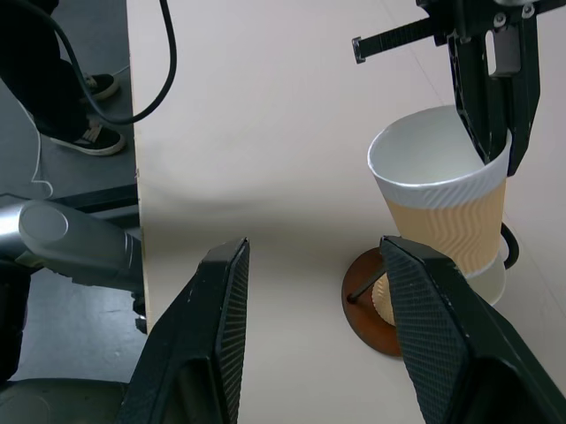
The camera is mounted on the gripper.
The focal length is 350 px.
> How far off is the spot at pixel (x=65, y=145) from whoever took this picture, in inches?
Looks like 49.4 inches.
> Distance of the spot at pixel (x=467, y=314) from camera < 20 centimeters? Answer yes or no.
Yes.
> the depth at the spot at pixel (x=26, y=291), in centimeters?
Looks like 43.0 centimeters.
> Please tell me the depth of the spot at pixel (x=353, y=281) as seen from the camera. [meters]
About 0.346 meters from the camera.
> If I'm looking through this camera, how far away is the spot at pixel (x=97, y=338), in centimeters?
107.8 centimeters.
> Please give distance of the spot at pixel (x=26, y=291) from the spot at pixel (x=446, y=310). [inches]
approx 20.0 inches
